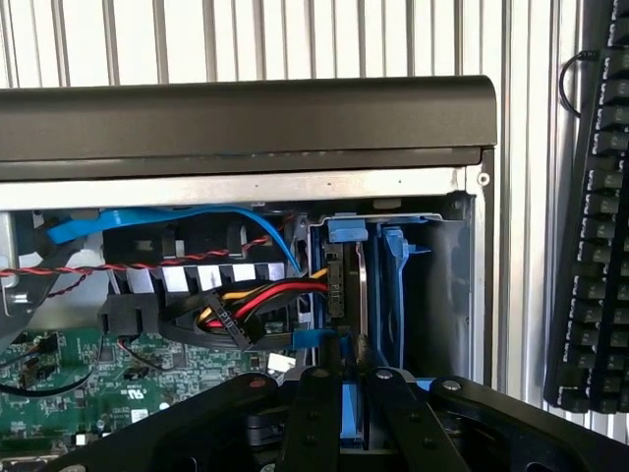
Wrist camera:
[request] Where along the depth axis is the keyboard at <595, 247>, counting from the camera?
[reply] 30.0 centimetres
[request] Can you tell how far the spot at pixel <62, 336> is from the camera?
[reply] 31.2 centimetres
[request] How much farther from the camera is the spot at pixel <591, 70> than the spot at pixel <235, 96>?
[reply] 15.8 centimetres
